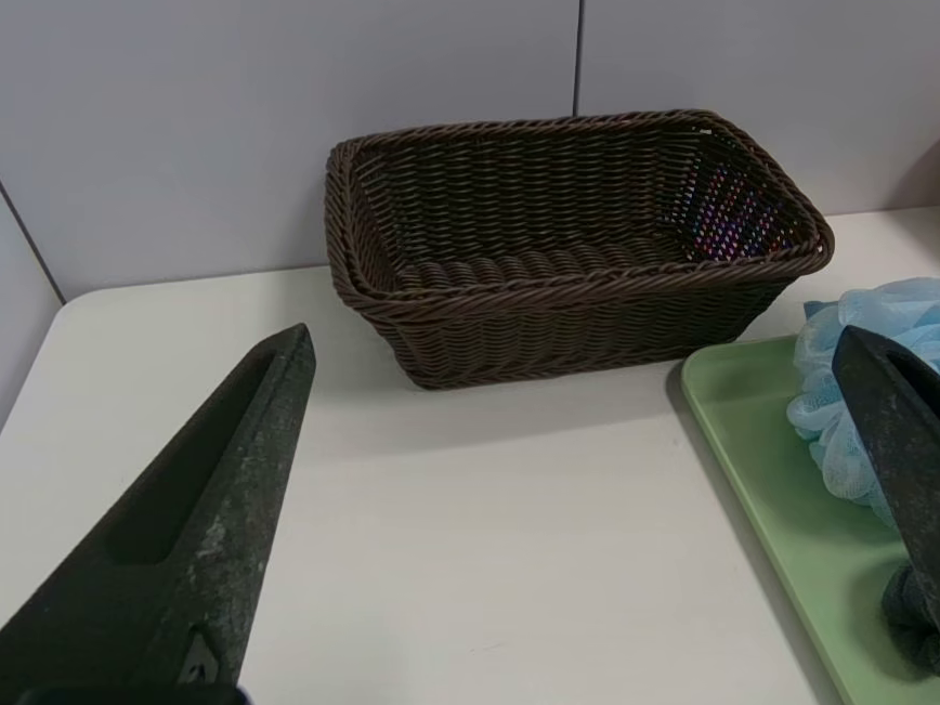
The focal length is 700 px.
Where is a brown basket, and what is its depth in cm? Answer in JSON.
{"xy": [563, 246], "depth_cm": 56.5}
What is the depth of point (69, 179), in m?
0.482
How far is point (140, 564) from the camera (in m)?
0.074
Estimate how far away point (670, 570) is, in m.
0.360
